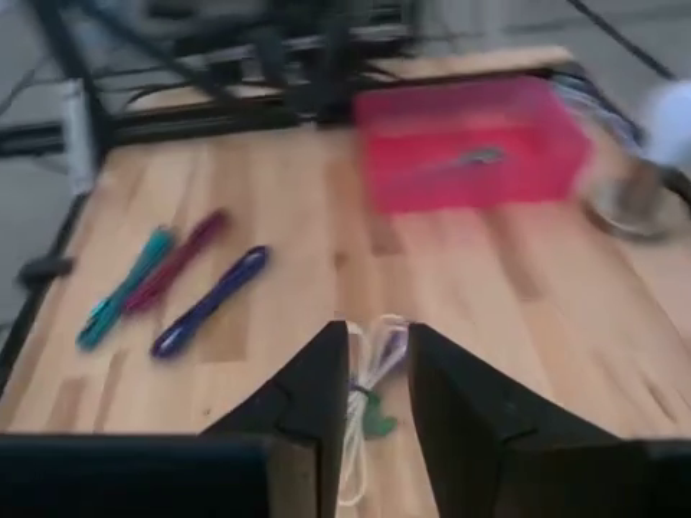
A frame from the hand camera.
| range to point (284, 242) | 52.9 cm |
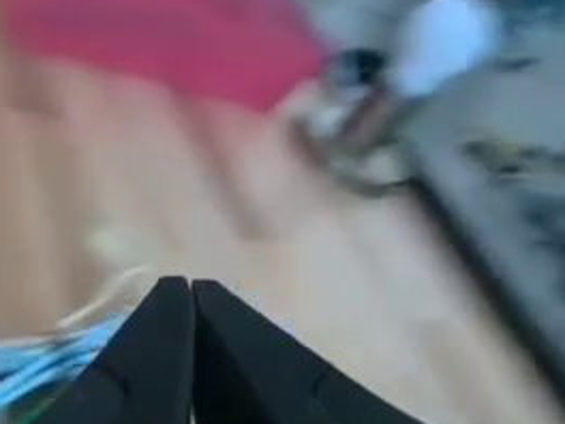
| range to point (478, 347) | 46.2 cm |
